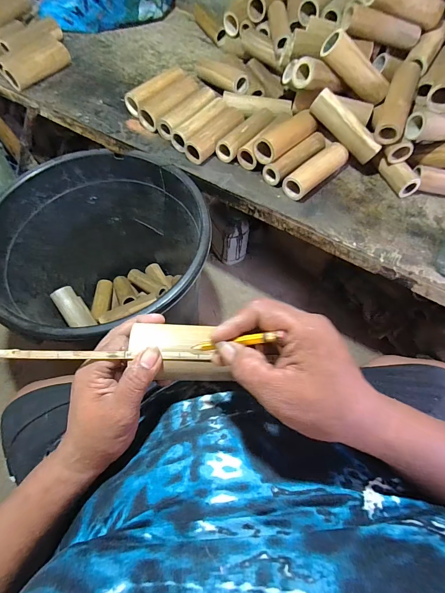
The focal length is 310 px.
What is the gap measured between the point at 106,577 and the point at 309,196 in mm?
711

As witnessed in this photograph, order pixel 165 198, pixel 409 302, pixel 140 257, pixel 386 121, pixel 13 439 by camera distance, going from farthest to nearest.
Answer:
pixel 140 257
pixel 409 302
pixel 165 198
pixel 386 121
pixel 13 439

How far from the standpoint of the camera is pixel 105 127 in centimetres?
80.6

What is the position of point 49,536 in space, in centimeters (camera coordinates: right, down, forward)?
(-15.4, 21.4, 27.4)

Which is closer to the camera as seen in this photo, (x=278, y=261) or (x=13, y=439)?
(x=13, y=439)

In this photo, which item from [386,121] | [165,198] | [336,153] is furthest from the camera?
[165,198]

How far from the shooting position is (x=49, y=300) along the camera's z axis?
0.838 meters

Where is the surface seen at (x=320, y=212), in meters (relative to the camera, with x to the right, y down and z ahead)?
(0.219, -0.187, 0.686)

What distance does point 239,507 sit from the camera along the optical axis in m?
0.228

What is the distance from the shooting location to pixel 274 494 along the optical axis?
0.769 ft

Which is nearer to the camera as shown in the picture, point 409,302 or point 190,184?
point 190,184

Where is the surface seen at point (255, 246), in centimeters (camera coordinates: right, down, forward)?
(12.7, -19.2, 118.4)

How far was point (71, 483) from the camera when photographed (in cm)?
26.1

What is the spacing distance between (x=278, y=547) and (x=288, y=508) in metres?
0.027

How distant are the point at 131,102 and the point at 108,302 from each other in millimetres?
583

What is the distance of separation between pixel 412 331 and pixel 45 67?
1.311 m

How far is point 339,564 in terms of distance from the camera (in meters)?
0.192

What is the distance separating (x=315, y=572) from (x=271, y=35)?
1144 millimetres

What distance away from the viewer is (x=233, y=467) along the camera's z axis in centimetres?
24.8

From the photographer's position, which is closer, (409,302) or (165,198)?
(165,198)

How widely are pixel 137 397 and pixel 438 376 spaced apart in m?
0.543

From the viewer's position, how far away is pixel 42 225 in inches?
31.41

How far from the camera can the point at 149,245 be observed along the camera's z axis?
1060 millimetres
